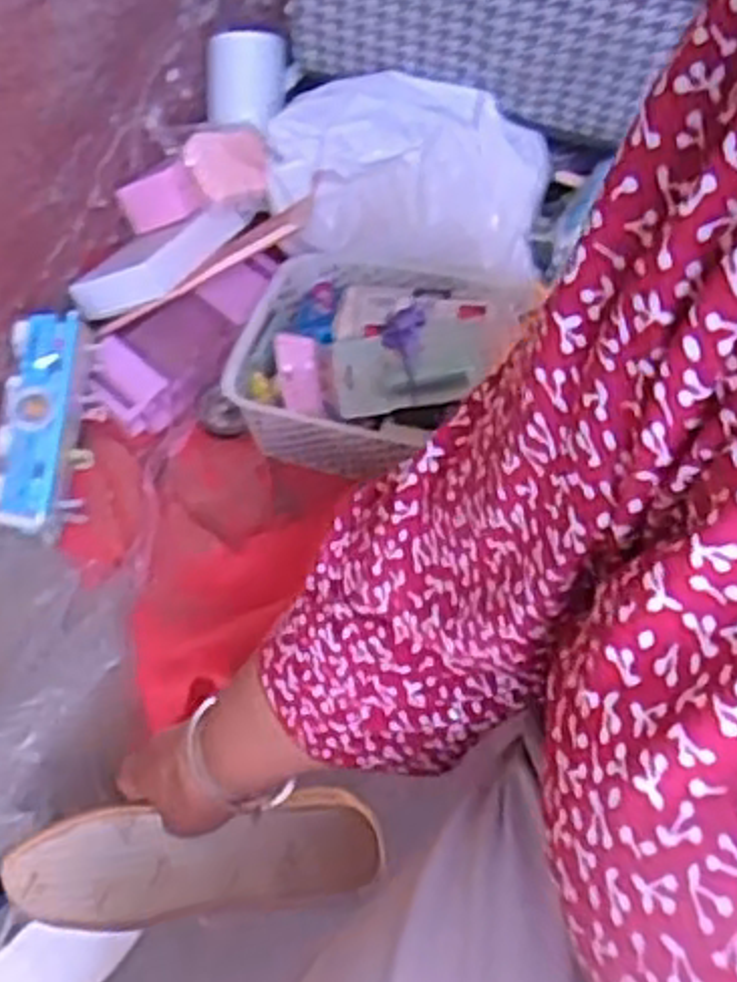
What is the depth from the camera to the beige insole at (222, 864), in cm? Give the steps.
Opposite edges: (1, 884), (381, 835)
True span across the view ~ 22.7 cm
Span in pixels = sqrt((381 - 1)**2 + (884 - 835)**2) = 383 px
Focal length ~ 1150 px
Distance from the camera = focal length * true span / span in pixels = 1150 * 22.7 / 383 = 68.2 cm
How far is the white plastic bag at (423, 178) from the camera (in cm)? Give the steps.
Opposite edges: (267, 174), (550, 174)
True span across the view ~ 26.4 cm
Span in pixels = 550 - 267 = 283 px
Distance from the camera = focal length * true span / span in pixels = 1150 * 26.4 / 283 = 107.3 cm
